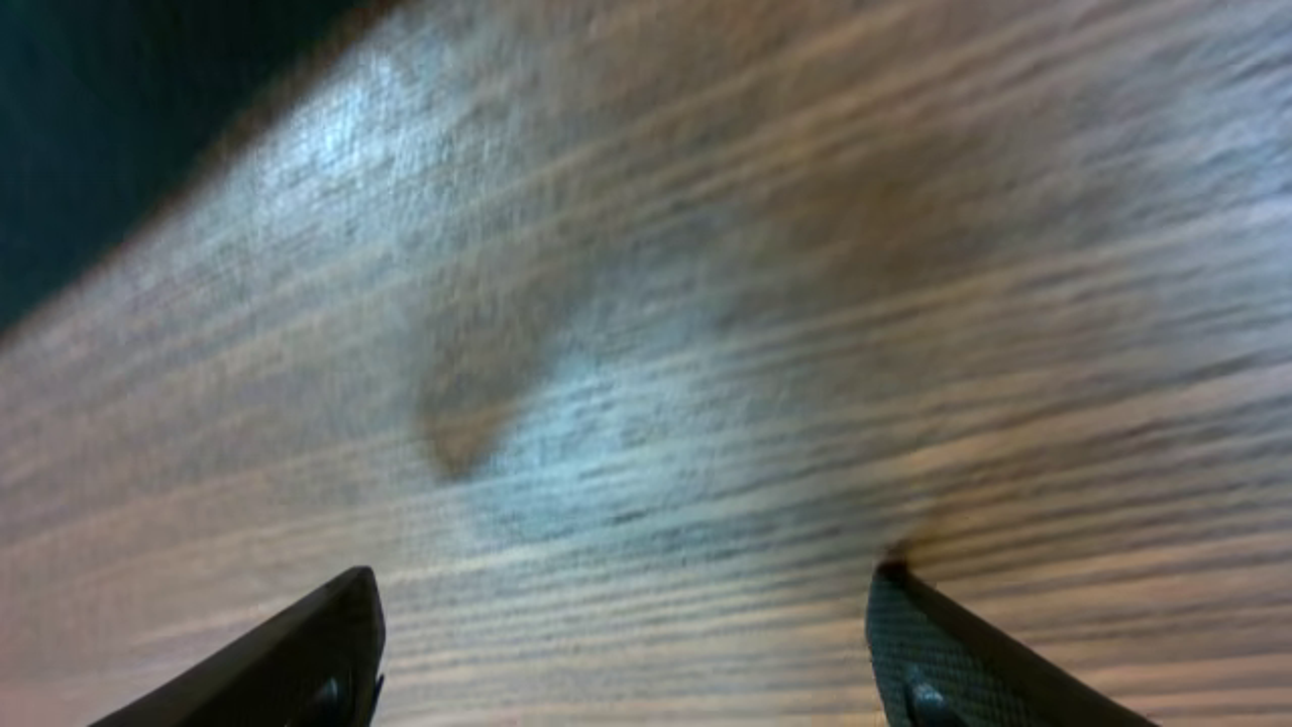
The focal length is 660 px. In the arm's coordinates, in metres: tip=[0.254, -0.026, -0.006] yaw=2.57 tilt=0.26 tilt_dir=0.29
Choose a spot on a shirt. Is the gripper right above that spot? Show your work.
Shirt: pixel (122, 101)
Where the gripper would land: (649, 553)
Gap right in the image ~ -0.061 m
Gap up in the image ~ 0.065 m
Image right, in the arm's axes = (cos(yaw), sin(yaw)) = (cos(2.57), sin(2.57)) = (-0.841, 0.541)
Image up, in the arm's axes = (-sin(yaw), cos(yaw)) = (-0.541, -0.841)
Move = gap right * image right + gap up * image up = -0.061 * (-0.841, 0.541) + 0.065 * (-0.541, -0.841) = (0.016, -0.088) m
Target = tip + move = (0.254, -0.026) + (0.016, -0.088) = (0.270, -0.114) m
Length of the move = sqrt(0.016**2 + (-0.088)**2) = 0.089 m
Lined up (within 0.02 m)? 0.089 >= 0.02, so no
